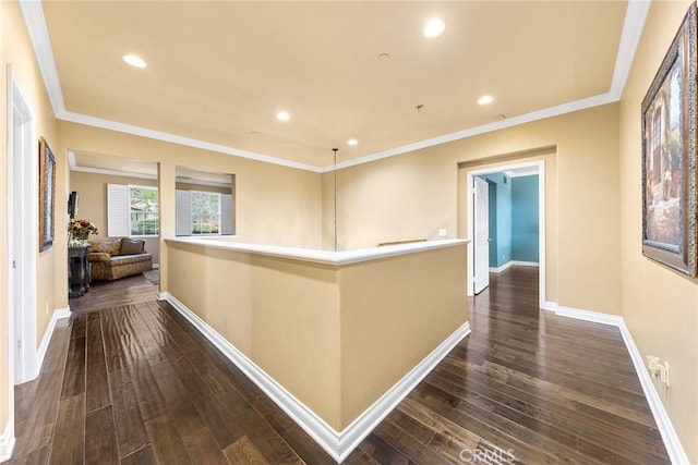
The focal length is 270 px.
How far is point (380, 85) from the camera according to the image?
286 centimetres

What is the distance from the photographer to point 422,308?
6.95 feet

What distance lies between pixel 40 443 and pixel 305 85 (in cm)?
330

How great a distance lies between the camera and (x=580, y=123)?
326cm

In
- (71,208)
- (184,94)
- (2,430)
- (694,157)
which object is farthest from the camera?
(71,208)

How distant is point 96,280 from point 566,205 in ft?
28.6

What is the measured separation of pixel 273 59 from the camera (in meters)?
2.40

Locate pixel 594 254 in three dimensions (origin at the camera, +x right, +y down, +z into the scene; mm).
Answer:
(2952, 262, 3217)

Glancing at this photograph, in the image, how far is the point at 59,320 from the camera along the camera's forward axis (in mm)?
3357

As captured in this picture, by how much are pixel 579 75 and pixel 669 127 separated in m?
1.66

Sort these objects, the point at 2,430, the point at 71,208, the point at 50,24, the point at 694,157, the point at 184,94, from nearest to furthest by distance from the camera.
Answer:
the point at 694,157 < the point at 2,430 < the point at 50,24 < the point at 184,94 < the point at 71,208

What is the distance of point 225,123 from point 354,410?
3984 millimetres

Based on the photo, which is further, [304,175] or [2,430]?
[304,175]

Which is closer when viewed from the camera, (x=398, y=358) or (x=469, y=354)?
(x=398, y=358)

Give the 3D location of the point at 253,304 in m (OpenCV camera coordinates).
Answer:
(-0.73, 0.55, 2.06)

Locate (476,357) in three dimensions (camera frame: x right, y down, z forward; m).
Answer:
(1.13, 1.11, 2.38)

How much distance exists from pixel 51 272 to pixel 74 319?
25.9 inches

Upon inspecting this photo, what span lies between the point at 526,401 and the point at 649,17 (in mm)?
2766

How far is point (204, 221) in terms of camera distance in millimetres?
8328

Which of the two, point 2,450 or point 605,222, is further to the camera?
point 605,222

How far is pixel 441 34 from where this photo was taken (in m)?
2.10

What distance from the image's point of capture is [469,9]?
1.86 m

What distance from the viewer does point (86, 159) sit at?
18.8 ft
